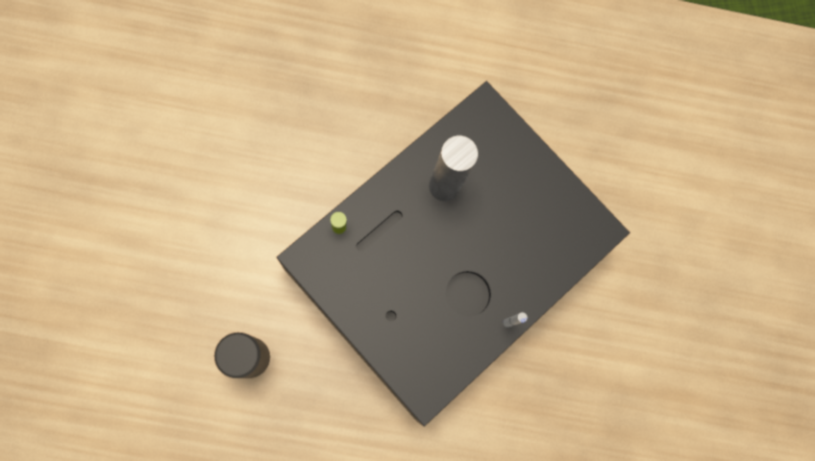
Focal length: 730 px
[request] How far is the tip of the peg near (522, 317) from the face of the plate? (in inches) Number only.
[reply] 1.3
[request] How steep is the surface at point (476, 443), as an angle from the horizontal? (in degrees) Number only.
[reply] 0
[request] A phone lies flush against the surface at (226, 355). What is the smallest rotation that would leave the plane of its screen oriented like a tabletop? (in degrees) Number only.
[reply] 0
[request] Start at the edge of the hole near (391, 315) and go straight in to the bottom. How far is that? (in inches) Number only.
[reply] 0.3
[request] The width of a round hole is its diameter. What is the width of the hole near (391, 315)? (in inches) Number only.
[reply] 0.2
